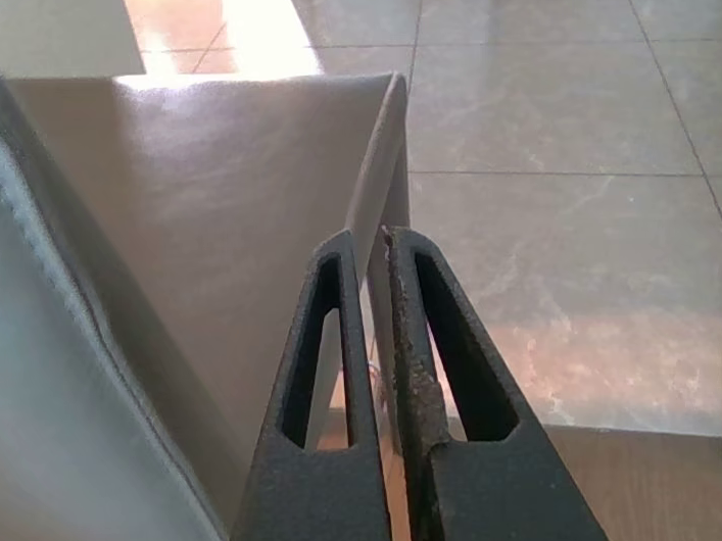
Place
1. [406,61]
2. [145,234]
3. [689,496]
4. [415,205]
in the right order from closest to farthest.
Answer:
[145,234] < [689,496] < [415,205] < [406,61]

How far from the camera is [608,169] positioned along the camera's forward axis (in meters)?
1.33

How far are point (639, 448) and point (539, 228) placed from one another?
45.7 centimetres

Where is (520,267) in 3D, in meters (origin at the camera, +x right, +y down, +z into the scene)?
(0.272, -0.003, 1.139)

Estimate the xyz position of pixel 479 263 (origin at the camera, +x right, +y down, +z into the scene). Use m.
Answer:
(0.204, -0.010, 1.151)

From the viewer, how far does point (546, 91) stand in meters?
1.56

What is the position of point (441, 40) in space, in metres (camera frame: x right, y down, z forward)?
(0.216, -0.618, 1.782)

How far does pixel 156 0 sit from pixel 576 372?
181.7 centimetres

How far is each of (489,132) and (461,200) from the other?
250mm

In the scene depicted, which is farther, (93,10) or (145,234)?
(93,10)

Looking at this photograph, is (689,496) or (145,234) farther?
(689,496)

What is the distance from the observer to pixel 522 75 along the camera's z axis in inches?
63.78

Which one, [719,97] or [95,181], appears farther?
[719,97]

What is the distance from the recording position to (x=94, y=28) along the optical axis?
1.03m

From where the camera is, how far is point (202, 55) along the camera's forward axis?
5.898 feet

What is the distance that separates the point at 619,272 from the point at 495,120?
50.6 centimetres

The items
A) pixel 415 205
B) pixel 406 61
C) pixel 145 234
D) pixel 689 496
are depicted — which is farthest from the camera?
pixel 406 61

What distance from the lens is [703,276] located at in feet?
3.64

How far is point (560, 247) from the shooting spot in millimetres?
1175

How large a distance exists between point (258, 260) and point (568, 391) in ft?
2.40

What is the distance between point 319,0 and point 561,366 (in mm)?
1491

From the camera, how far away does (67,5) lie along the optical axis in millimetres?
953

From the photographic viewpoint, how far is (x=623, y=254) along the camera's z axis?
1.15 metres
